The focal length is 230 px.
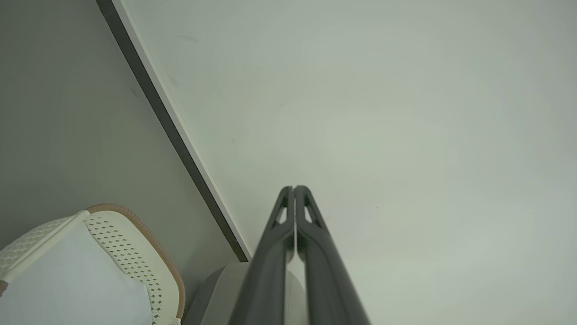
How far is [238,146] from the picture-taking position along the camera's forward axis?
72.3 centimetres

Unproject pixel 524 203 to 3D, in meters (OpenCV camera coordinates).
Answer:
(0.765, 0.133, 0.709)

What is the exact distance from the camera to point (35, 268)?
0.31m

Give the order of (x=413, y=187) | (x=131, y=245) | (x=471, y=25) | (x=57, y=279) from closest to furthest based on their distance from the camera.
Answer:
1. (x=57, y=279)
2. (x=131, y=245)
3. (x=471, y=25)
4. (x=413, y=187)

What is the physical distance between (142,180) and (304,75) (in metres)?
0.51

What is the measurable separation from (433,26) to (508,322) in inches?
58.80

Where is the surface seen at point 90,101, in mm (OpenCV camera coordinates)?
(-443, -137, 509)

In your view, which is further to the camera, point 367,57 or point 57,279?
point 367,57

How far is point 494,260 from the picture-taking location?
33.51 inches

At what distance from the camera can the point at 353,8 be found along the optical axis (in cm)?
51.5

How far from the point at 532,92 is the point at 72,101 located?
3.478 ft

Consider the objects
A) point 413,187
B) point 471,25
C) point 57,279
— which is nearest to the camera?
point 57,279

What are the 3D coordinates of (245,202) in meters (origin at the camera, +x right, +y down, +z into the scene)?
(-0.156, 0.146, 0.841)

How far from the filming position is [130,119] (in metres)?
0.60

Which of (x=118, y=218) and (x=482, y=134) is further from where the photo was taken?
(x=482, y=134)

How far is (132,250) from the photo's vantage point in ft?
1.44

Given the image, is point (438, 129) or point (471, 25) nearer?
point (471, 25)

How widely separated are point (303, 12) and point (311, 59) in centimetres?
9.8

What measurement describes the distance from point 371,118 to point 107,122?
661 millimetres

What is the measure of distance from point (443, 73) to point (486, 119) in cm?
18.2

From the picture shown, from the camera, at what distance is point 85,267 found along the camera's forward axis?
0.39 meters

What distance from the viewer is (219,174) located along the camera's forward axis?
78.7 centimetres

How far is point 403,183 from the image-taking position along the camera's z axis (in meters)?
0.72
